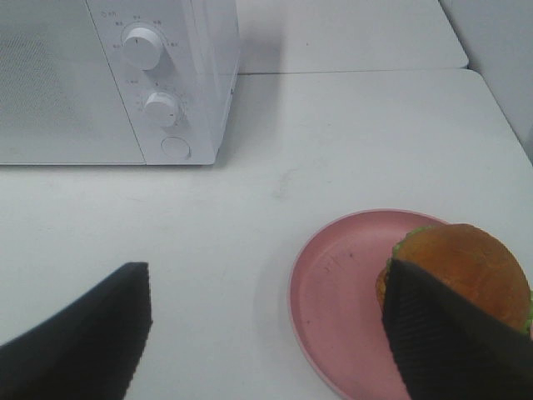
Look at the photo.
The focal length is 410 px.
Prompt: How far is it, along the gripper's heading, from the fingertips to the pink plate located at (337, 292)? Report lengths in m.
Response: 0.247

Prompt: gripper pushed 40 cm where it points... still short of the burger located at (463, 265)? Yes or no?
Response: no

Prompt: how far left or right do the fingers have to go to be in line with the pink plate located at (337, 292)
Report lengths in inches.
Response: 3.0 to the right

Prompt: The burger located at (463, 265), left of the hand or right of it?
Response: right

